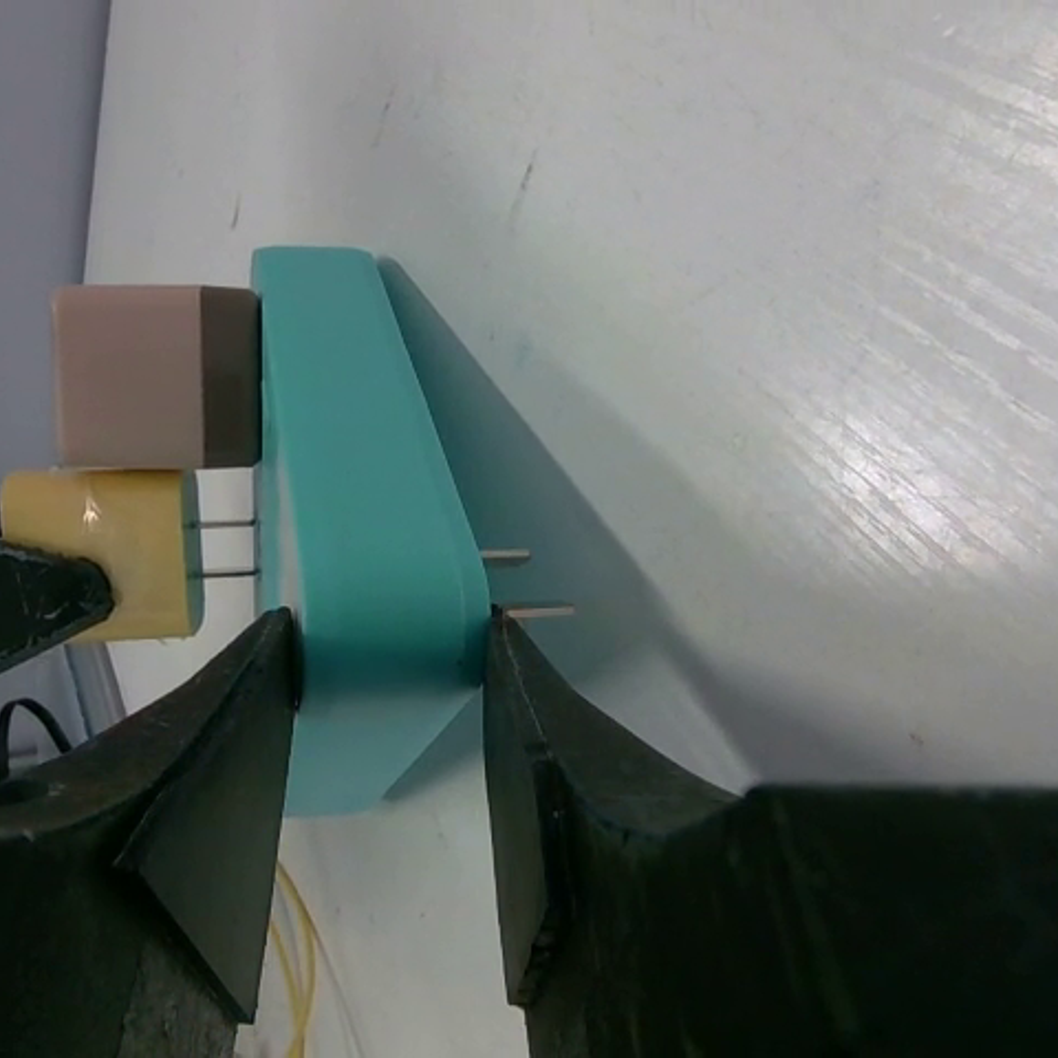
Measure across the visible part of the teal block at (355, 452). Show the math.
Real size ~ 12.1 cm
Edges: (330, 249), (397, 778)
Size in pixels = sqrt((397 - 330)**2 + (778 - 249)**2) = 533 px
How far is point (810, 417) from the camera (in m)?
0.12
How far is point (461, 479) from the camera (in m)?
0.20
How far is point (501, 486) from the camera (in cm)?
18.8
